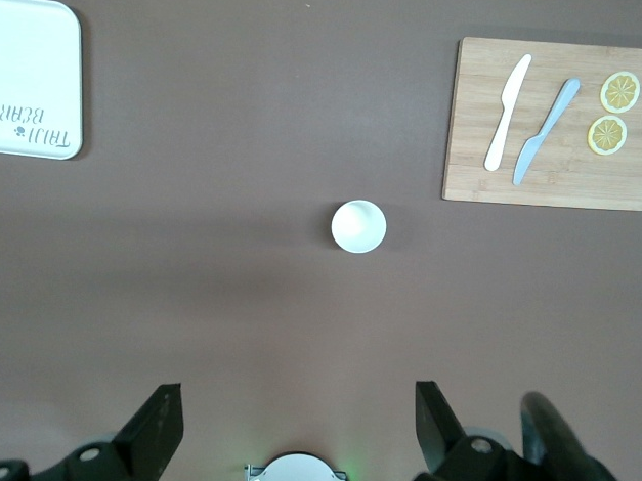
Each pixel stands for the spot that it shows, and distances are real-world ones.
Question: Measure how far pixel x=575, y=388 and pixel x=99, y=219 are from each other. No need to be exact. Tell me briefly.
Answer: The distance of pixel x=575, y=388 from pixel x=99, y=219 is about 87 cm.

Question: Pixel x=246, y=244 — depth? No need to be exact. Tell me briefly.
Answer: The camera is separated from pixel x=246, y=244 by 64 cm.

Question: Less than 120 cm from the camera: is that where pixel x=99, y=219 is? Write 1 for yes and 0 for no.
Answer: 1

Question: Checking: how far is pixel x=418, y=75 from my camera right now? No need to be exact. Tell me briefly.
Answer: The z-distance from the camera to pixel x=418, y=75 is 59 cm.

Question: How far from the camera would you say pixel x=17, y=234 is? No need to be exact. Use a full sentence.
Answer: From where the picture was taken, pixel x=17, y=234 is about 64 cm away.

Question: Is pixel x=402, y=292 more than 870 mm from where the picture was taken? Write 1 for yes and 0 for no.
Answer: 0

